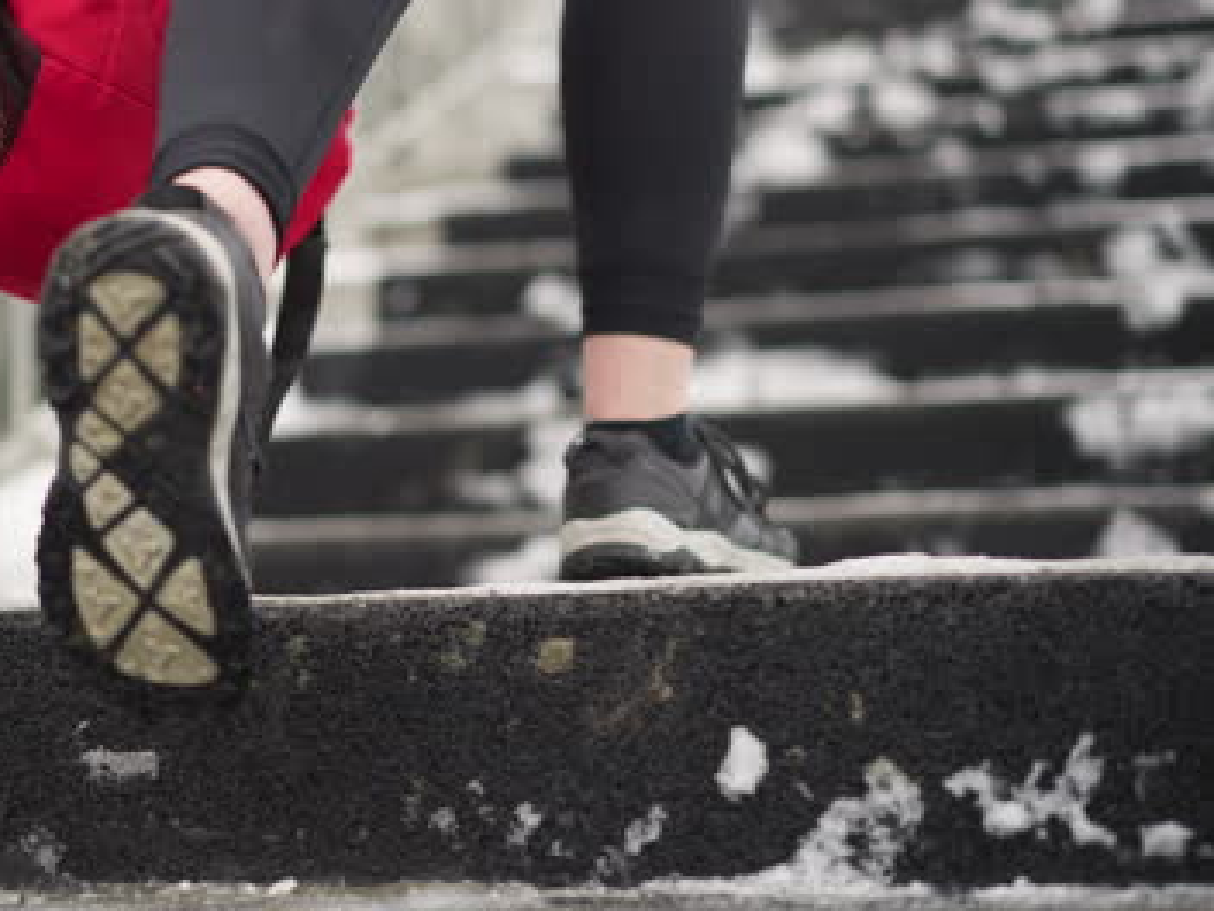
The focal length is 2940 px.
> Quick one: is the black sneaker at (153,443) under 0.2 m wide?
Yes.
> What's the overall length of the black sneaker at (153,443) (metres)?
0.24 m.
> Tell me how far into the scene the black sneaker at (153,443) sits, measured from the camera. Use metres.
1.43 m.
